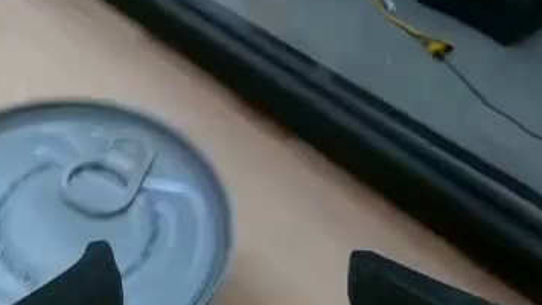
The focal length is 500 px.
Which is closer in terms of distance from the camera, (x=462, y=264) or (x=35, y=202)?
(x=35, y=202)

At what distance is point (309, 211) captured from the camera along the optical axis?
18.8 centimetres

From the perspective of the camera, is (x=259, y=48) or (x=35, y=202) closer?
(x=35, y=202)

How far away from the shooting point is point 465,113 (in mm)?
1681

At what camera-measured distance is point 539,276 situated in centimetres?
19.1

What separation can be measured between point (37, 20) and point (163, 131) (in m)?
0.130

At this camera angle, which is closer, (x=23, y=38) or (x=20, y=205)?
(x=20, y=205)

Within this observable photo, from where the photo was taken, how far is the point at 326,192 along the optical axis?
0.198m

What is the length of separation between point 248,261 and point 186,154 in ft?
0.153

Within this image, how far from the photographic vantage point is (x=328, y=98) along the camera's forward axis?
218 millimetres

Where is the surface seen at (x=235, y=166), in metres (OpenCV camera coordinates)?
(-0.014, 0.006, 0.194)

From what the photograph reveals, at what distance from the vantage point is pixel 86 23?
237 millimetres

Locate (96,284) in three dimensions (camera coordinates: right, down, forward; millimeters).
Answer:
(-30, 23, 81)

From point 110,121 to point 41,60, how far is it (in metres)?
0.091

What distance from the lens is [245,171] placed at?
194 millimetres

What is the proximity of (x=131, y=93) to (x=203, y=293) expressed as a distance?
12.0cm

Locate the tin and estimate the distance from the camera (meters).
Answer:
(63, 244), 0.110 meters

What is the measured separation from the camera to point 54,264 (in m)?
0.106
